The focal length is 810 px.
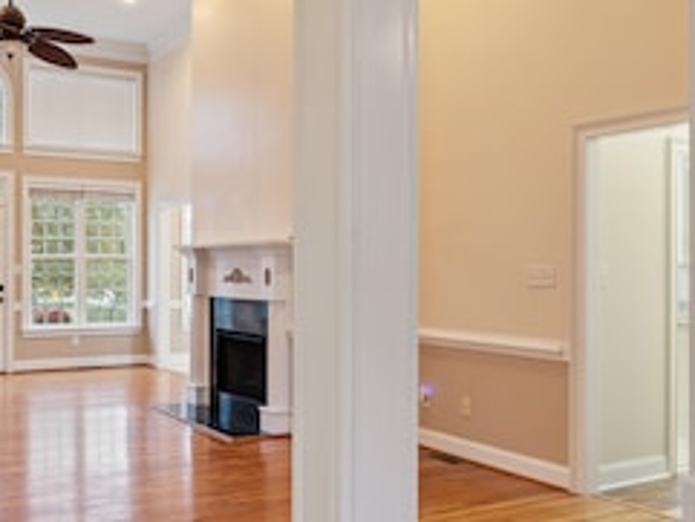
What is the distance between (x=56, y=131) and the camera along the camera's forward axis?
32.1 feet

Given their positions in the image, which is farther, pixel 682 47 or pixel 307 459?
pixel 682 47

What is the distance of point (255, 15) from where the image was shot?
22.0 ft

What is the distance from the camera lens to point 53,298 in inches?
386

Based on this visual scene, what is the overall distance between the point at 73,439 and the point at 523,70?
400cm

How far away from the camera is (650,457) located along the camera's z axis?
519 centimetres

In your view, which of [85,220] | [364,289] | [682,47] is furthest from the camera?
[85,220]

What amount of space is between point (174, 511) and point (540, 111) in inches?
122

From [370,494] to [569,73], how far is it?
3177 millimetres

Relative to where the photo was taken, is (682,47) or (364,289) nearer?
(364,289)

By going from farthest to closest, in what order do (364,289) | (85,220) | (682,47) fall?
(85,220) → (682,47) → (364,289)

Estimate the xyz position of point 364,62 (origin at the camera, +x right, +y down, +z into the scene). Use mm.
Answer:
(36, -585, 2447)

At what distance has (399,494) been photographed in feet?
8.17

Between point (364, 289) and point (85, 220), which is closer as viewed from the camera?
point (364, 289)

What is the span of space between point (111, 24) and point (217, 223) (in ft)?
12.2

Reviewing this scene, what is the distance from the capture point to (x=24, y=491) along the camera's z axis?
4431mm

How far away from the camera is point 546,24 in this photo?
496cm

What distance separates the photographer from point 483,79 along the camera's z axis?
17.6ft

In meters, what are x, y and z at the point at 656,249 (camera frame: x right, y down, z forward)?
(1.86, -0.06, 5.26)

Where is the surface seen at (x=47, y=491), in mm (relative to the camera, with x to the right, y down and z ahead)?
(-1728, 1321, 4453)

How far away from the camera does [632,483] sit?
502 cm

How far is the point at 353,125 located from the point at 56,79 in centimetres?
841

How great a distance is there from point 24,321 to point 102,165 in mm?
2187
